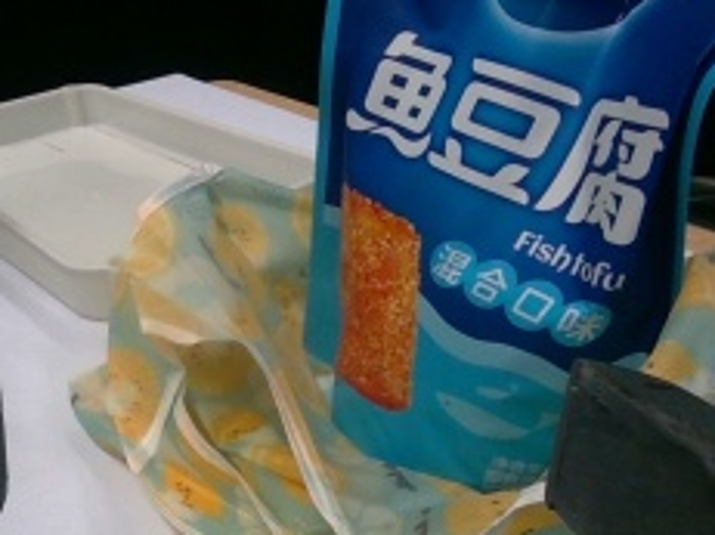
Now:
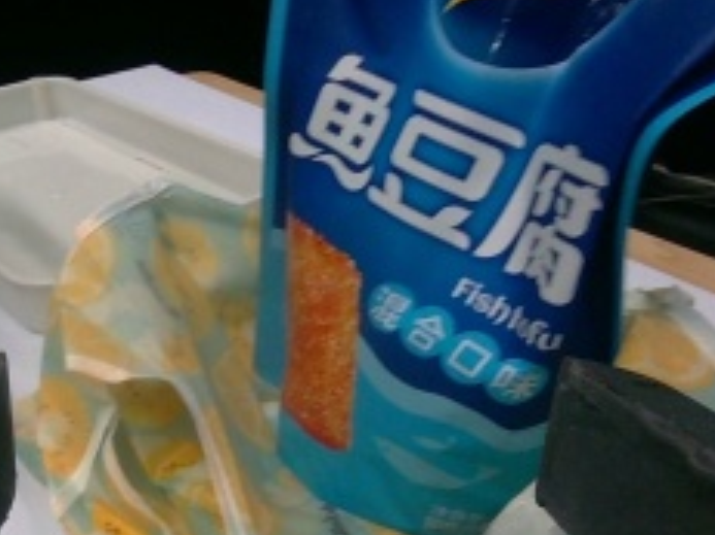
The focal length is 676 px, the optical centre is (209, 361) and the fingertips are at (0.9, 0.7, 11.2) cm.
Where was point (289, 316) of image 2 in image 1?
[344, 287]
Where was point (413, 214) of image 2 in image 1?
[473, 175]
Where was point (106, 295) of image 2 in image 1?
[171, 268]
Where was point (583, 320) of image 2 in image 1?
[645, 258]
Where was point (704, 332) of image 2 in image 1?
out of view
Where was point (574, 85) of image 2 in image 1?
[630, 41]
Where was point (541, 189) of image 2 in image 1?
[600, 142]
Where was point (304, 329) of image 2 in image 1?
[363, 295]
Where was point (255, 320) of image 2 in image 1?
[304, 299]
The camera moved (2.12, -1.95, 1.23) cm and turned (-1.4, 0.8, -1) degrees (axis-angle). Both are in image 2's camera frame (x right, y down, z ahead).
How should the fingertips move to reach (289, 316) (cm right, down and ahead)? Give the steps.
Match in image 1: (344, 287)
Lens distortion: small
With the camera's turn undone = (344, 287) rotated by (1.4, -0.8, 1) degrees = (336, 273)
Shift in x = 336 - 289 = 47 px
Pixels from centre = 336 - 209 = 127 px
Depth = (focal length * move right - pixels from centre * move ahead) / shift = (676 * 2.12 - 127 * 1.23) / 47 = (1433.12 - 156.21) / 47 = 1276.91 / 47 = 27.2 cm
Right of the camera = (x - centre x) * depth / focal length = (289 - 209) * 27.2 / 676 = 3.2 cm
Down from the camera = (y - centre y) * depth / focal length = (316 - 361) * 27.2 / 676 = -1.8 cm
Offset = (right, down, depth) - fingertips = (3.2, -1.8, 27.2) - (0.9, 0.7, 11.2) = (2.3, -2.5, 16.0) cm
Between the fingers? no
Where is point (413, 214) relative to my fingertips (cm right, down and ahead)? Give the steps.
Match in image 1: (473, 175)
Lens distortion: small
With the camera's turn undone = (473, 175) rotated by (1.4, -0.8, 1) degrees = (467, 163)
Shift in x = 467 - 413 = 54 px
Pixels from centre = 467 - 209 = 258 px
Depth = (focal length * move right - pixels from centre * move ahead) / shift = (676 * 2.12 - 258 * 1.23) / 54 = (1433.12 - 317.34) / 54 = 1115.78 / 54 = 20.7 cm
Right of the camera = (x - centre x) * depth / focal length = (413 - 209) * 20.7 / 676 = 6.2 cm
Down from the camera = (y - centre y) * depth / focal length = (214 - 361) * 20.7 / 676 = -4.5 cm
Offset = (right, down, depth) - fingertips = (6.2, -4.5, 20.7) - (0.9, 0.7, 11.2) = (5.3, -5.2, 9.5) cm
Between the fingers? no
